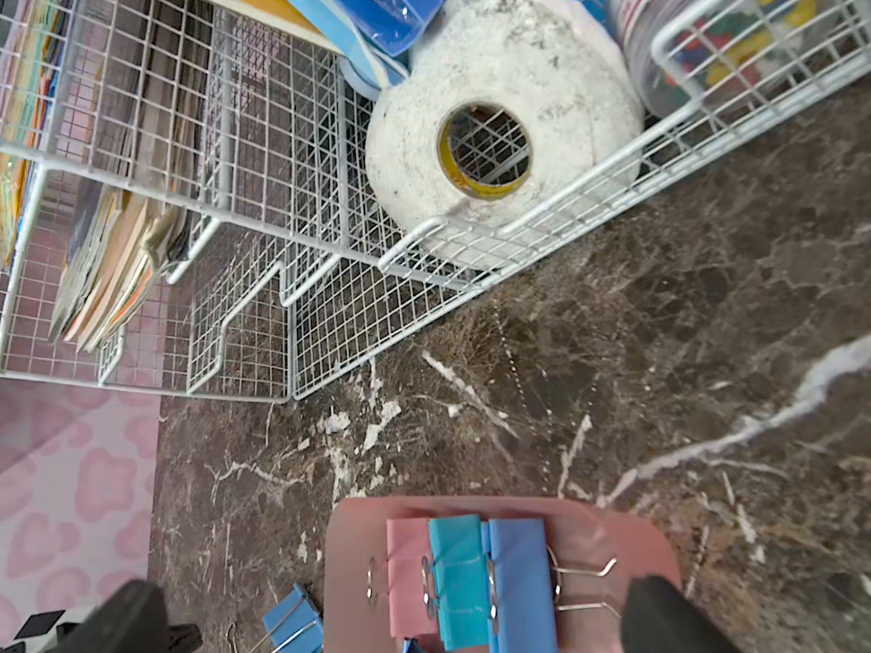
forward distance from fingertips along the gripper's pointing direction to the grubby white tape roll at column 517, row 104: 16cm
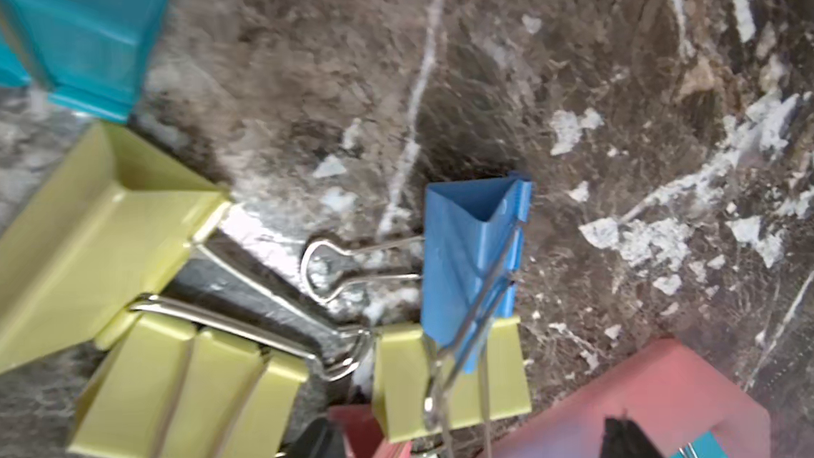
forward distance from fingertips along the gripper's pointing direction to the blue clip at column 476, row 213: 5cm
